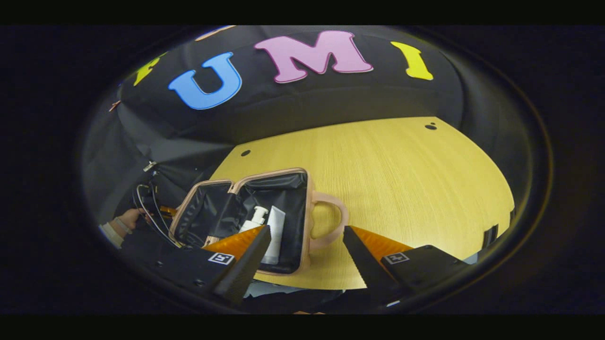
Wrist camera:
**I need to know which is nearer the camera, the surface at 254,173 or the base handle near 328,219.**
The base handle near 328,219.

**Determine whether the desk near 401,189 or the surface at 244,246 is closer to the camera.**
The surface at 244,246 sits closer.

**what depth is the surface at 230,109 at**
Around 50.5 cm.

**Find the distance between the surface at 361,242 and the camera.**
Around 10.5 cm.

